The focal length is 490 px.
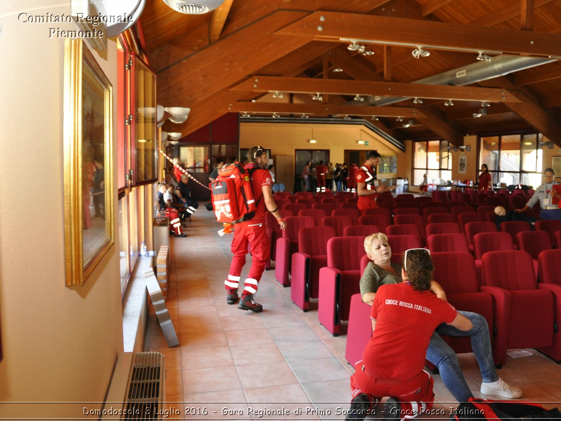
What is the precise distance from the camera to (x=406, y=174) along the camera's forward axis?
26.0 meters

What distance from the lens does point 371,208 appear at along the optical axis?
7.58 metres

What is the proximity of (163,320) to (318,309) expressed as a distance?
1436 mm

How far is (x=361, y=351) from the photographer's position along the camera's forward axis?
3.32 meters

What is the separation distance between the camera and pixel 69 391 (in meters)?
1.47

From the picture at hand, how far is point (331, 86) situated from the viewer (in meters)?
12.6

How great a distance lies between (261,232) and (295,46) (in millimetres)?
3804

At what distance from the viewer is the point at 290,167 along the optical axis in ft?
78.9

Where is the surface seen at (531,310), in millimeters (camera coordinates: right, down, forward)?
(1863, 744, 3601)

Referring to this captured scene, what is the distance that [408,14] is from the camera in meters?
13.1

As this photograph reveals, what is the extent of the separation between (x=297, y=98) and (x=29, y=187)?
74.0 ft

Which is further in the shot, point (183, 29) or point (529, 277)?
point (183, 29)

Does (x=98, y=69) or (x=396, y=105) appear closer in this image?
(x=98, y=69)

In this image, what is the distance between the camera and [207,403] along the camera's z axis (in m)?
3.03

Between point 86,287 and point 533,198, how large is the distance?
734 centimetres

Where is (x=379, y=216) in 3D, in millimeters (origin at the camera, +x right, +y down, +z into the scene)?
(1298, 73, 6353)

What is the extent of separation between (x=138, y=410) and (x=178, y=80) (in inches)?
219

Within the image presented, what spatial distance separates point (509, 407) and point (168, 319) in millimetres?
2622

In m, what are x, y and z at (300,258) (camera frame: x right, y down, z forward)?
(0.20, 0.49, 4.96)

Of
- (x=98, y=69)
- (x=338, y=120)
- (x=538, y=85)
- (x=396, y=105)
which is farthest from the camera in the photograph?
(x=338, y=120)

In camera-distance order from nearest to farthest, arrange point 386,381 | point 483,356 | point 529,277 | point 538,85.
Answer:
point 386,381 → point 483,356 → point 529,277 → point 538,85

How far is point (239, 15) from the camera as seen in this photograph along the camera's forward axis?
22.7 ft

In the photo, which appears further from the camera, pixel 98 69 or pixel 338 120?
pixel 338 120
